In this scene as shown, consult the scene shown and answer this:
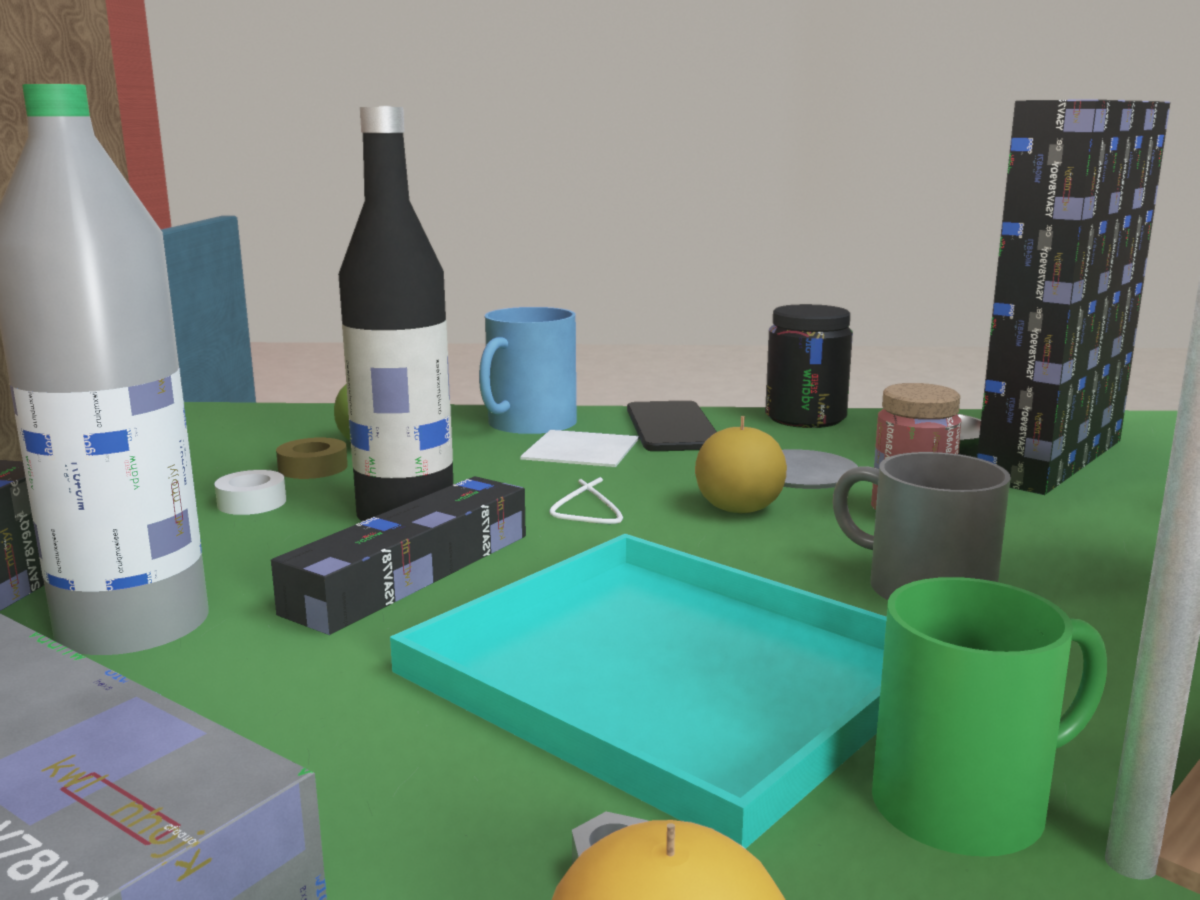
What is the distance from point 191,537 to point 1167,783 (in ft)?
1.702

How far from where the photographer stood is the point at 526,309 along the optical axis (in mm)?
1089

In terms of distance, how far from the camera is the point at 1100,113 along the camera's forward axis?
0.787 m

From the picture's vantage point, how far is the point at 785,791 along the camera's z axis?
0.468m

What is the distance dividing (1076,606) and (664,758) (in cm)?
31.7

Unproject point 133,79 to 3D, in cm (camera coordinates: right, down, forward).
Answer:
(-218.2, -173.3, 500.1)

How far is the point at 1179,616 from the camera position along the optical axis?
1.302 feet

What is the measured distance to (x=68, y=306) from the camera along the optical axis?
1.821ft

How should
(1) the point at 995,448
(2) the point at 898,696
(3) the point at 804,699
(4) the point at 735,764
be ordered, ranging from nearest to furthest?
(2) the point at 898,696, (4) the point at 735,764, (3) the point at 804,699, (1) the point at 995,448

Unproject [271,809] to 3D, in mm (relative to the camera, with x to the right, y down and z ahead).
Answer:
(-119, 131, 389)

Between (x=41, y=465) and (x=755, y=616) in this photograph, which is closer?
(x=41, y=465)

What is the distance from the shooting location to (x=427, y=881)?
1.414 ft

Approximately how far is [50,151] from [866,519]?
59.2 cm

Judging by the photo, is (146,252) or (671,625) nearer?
(146,252)

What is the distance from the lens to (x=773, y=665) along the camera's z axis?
23.36 inches

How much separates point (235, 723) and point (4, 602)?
231 mm

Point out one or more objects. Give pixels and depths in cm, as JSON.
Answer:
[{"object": "box", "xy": [396, 553], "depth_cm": 67.2}]

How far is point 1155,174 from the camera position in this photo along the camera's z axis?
92.5 centimetres
